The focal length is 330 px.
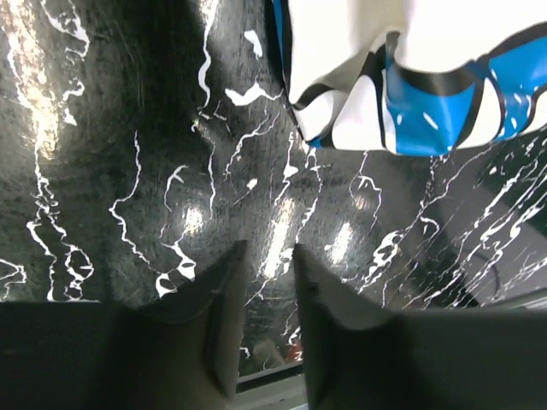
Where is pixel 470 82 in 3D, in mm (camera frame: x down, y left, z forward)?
(-40, -62, 105)

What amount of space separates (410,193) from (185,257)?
6.05 inches

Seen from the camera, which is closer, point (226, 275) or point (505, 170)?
point (226, 275)

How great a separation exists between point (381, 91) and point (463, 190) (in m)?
0.169

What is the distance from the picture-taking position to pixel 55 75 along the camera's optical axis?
0.110 meters

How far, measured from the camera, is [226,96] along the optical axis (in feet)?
0.445

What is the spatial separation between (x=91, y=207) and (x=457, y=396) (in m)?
0.154

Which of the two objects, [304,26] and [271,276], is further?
[271,276]

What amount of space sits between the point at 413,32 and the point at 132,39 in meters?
0.088

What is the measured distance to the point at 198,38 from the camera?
0.117 metres

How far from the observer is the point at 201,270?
0.671 ft

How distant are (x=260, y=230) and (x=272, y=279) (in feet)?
0.187

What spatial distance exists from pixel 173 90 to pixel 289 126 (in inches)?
2.16

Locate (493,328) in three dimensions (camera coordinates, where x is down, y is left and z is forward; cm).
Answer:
(1.2, -2.2, 3.4)

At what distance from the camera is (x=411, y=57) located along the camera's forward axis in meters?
0.092

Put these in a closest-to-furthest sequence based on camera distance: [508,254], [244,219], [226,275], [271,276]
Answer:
[226,275] → [244,219] → [271,276] → [508,254]

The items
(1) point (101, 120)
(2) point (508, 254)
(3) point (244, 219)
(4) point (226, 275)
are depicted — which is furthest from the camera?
(2) point (508, 254)

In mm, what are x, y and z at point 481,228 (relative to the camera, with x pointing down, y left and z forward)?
(19, -192, 306)

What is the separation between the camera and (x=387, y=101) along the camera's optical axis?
0.118 meters

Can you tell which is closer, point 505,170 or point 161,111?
point 161,111

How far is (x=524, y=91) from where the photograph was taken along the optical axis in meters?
0.144

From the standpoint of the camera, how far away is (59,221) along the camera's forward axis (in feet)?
0.483

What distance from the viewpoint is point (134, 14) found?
10.6 cm
